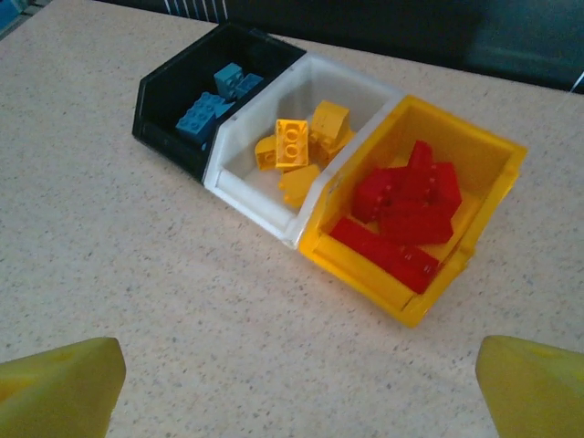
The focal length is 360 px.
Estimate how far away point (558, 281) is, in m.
0.33
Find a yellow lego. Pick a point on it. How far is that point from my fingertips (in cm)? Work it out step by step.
Where the fingertips would meet: at (298, 355), depth: about 9.3 cm
Yellow lego: at (290, 131), depth: about 36.1 cm
Forward = object depth - fingertip depth = 36.1 - 9.3 = 26.8 cm
Right of the fingertips: about -0.4 cm
Down from the fingertips: about -12.6 cm
Straight-line distance = sqrt(forward^2 + right^2 + down^2) = sqrt(26.8^2 + (-0.4)^2 + (-12.6)^2) = 29.6 cm
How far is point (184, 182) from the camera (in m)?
0.41
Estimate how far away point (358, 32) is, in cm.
50.3
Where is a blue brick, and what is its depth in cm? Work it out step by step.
Location: (228, 78)
Edges: (216, 86), (243, 77)
Size in the image = sqrt((243 - 216)^2 + (86 - 77)^2) = 28 px
Real size: about 3.6 cm
Depth = focal length * real size / size in the image = 360 * 3.6 / 28 = 46.3 cm
